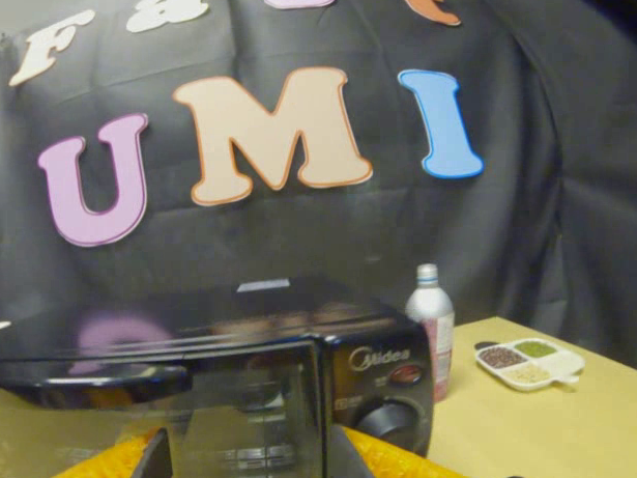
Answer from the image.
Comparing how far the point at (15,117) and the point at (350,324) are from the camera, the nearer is the point at (350,324).
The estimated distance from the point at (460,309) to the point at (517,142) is 0.51 metres.
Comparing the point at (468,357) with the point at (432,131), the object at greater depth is the point at (432,131).
